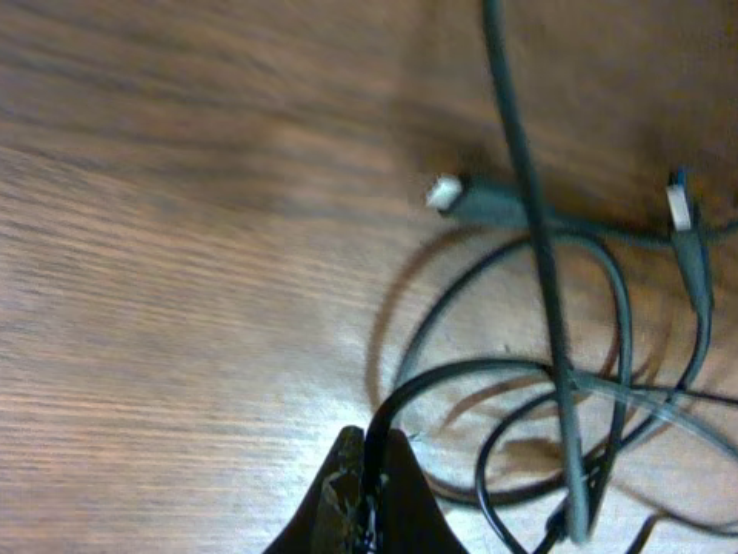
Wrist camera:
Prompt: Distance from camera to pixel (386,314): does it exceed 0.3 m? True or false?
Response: False

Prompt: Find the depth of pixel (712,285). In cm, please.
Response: 17.9 cm

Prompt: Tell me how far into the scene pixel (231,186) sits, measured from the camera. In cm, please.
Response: 11.6 cm

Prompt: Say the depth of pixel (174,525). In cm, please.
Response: 14.3 cm

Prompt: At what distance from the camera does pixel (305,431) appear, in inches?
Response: 5.7 in

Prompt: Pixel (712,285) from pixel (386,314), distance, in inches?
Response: 5.1 in

